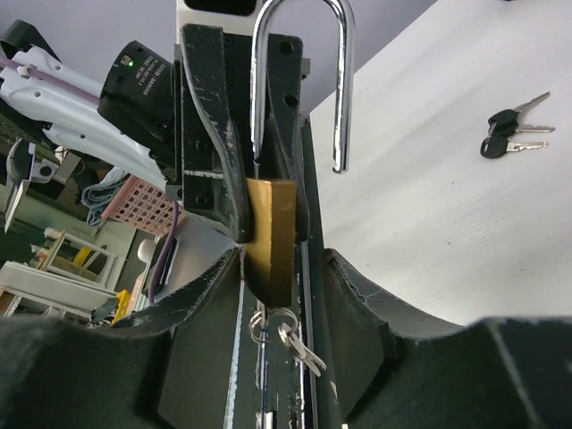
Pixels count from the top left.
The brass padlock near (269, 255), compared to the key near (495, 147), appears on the left side in the image.
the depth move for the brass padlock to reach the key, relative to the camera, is farther
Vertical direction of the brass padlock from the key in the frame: down
